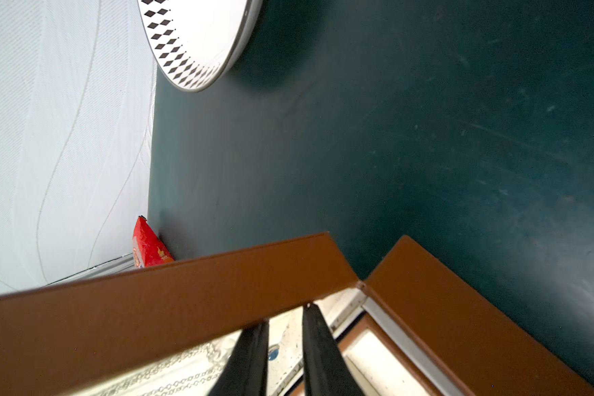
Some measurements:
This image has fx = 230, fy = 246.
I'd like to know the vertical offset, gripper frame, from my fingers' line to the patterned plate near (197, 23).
12.5 centimetres up
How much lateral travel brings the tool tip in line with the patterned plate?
9.3 centimetres left
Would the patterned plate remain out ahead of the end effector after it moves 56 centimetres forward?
no
